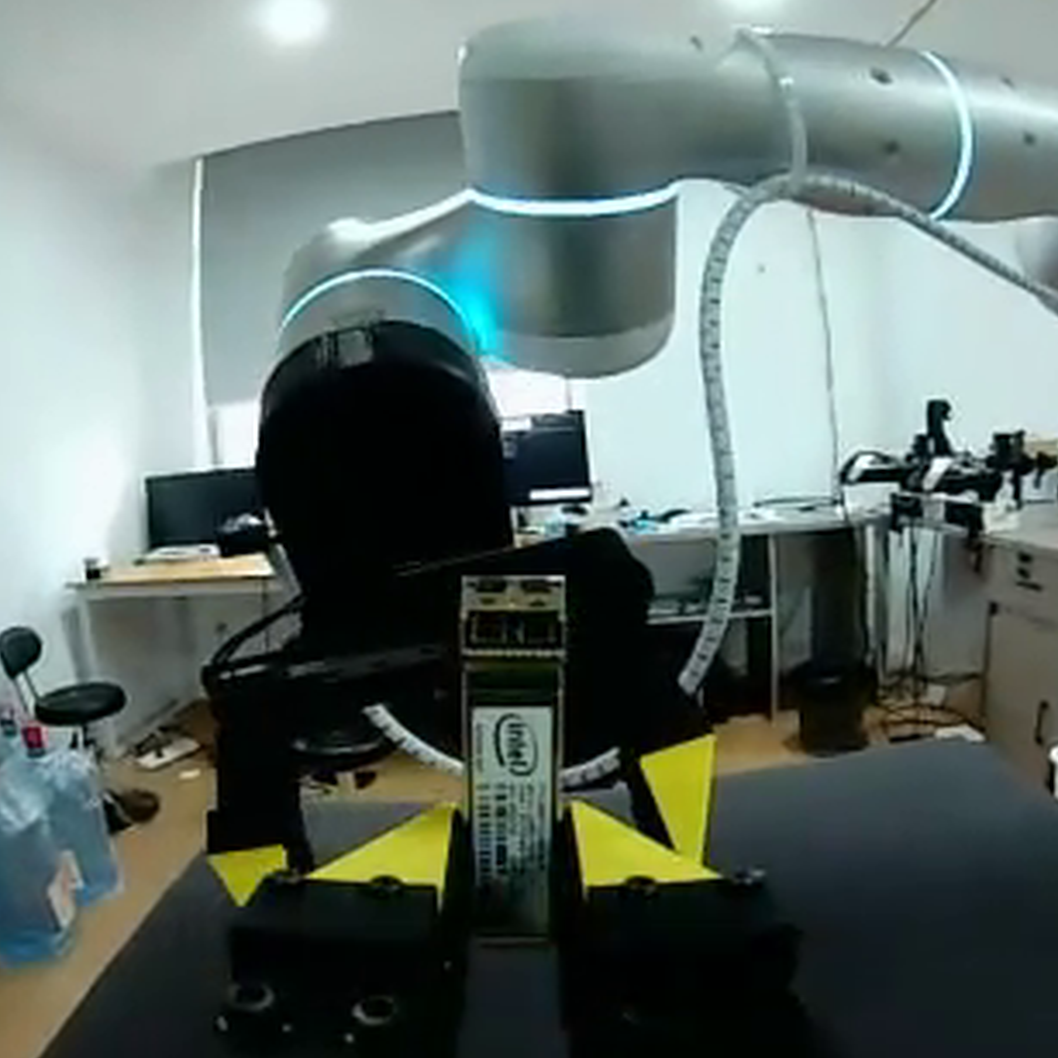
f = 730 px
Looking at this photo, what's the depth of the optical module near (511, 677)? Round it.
12 cm
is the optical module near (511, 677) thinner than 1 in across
yep
